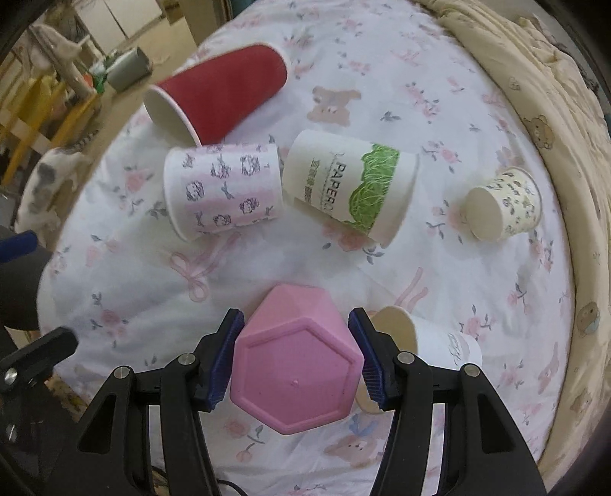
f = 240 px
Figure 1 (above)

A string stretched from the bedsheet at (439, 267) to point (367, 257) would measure 68 mm.
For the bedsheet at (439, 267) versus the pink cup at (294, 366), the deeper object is the bedsheet.
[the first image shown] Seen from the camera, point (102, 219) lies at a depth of 173 mm.
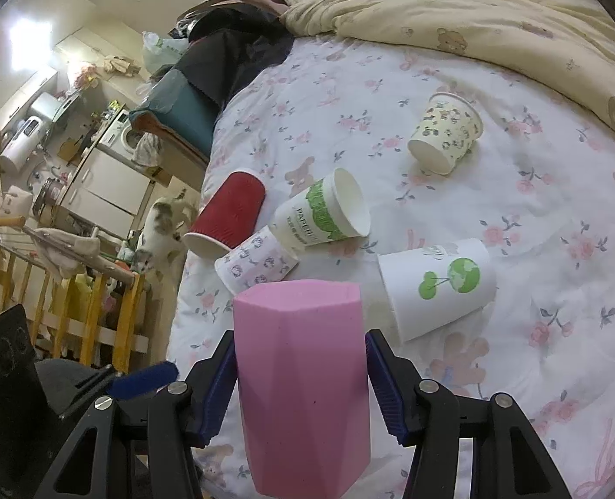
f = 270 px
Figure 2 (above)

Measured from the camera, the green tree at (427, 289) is 159 mm away.
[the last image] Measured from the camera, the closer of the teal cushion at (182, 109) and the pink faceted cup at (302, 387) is the pink faceted cup.
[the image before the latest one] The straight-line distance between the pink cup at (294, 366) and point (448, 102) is 338 mm.
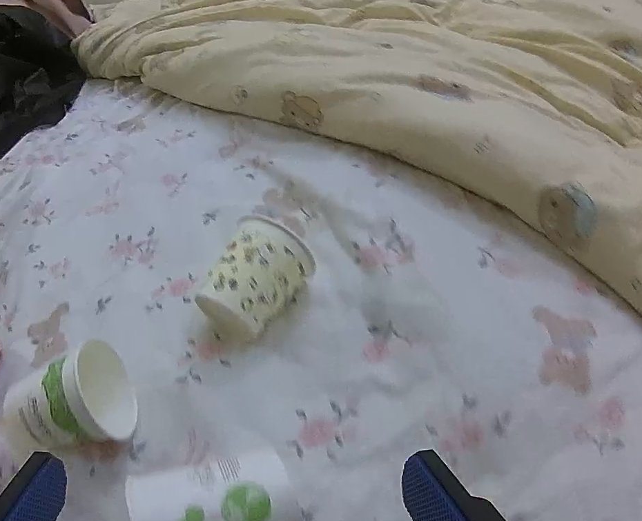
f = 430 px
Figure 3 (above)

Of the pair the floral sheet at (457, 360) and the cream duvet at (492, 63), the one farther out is the cream duvet.
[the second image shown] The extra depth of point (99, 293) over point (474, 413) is 1221 mm.
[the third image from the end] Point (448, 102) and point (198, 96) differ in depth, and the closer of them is point (198, 96).
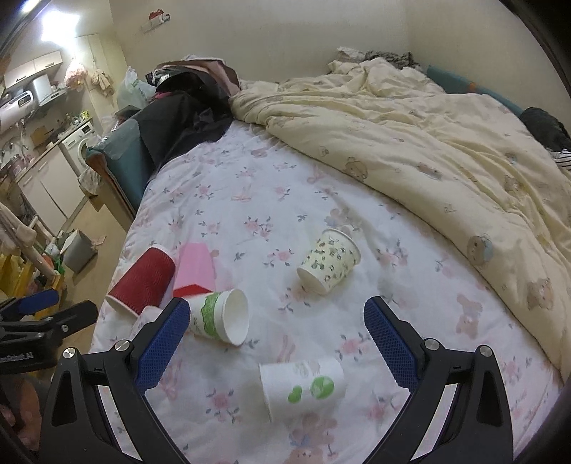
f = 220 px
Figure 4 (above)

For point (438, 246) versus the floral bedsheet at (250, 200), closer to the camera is point (438, 246).
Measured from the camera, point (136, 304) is 254 mm away.
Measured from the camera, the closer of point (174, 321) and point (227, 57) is point (174, 321).
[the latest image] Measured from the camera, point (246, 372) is 239 mm away.
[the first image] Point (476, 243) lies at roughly 179 mm from the camera.
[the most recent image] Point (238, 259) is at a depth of 361 mm.
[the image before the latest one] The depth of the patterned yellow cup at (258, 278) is 284 mm.
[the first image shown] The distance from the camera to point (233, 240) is 182 mm.
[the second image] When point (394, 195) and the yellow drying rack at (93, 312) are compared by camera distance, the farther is the yellow drying rack at (93, 312).
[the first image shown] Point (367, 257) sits 180 mm from the camera.
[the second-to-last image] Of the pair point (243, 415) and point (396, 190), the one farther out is point (396, 190).
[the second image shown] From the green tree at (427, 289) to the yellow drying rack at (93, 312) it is 1772 mm.
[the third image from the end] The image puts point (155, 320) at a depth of 1355 mm.
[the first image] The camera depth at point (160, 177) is 190 mm.
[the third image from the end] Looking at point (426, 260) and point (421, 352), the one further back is point (421, 352).
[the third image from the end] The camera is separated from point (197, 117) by 552 mm.
